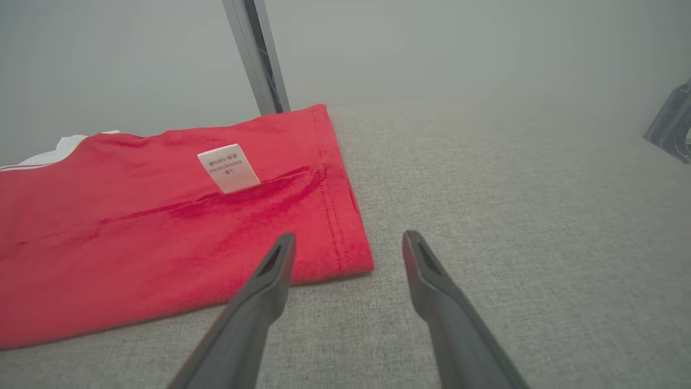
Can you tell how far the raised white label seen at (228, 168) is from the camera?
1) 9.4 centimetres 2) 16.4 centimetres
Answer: 2
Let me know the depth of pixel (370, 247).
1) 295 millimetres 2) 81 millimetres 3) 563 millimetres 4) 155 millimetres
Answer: 4
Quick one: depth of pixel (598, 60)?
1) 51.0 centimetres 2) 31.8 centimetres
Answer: 1
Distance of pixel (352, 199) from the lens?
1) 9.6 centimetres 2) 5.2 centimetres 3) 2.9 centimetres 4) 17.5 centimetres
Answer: 4
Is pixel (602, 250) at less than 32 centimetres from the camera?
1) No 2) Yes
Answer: 2
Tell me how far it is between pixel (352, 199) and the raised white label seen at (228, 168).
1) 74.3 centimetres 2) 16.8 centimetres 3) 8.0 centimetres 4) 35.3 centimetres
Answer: 3
